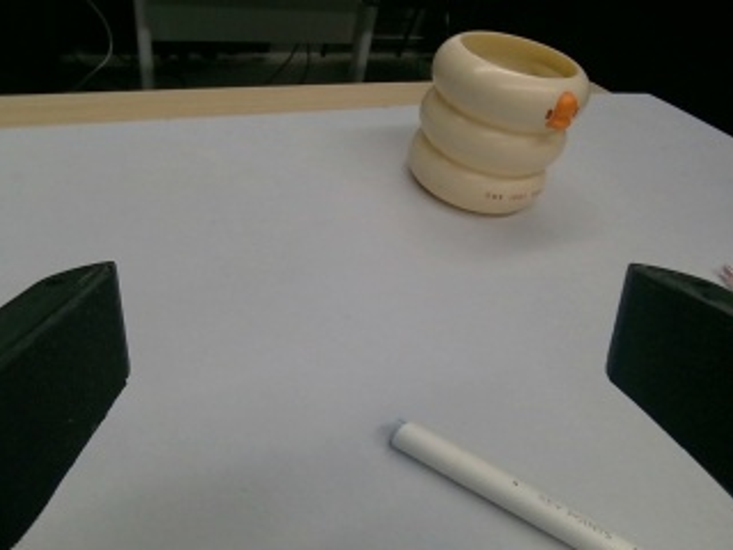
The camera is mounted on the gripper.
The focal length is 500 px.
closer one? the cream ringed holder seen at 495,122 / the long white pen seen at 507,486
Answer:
The long white pen.
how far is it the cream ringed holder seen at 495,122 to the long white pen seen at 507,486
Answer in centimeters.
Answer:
21.4 cm.
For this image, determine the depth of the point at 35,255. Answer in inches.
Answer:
9.6 in.
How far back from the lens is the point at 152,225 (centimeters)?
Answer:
28.0 cm.
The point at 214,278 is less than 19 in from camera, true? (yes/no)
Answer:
Yes.
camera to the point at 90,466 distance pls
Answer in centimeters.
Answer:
17.6 cm.
